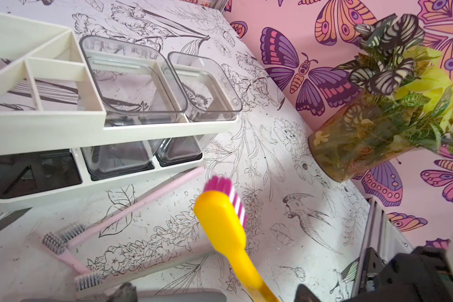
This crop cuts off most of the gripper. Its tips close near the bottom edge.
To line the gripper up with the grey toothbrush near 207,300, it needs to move 0.9 centimetres to the left.
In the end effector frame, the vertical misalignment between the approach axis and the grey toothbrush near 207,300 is 13.0 centimetres down.
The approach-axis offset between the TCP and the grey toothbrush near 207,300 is 8.8 centimetres.
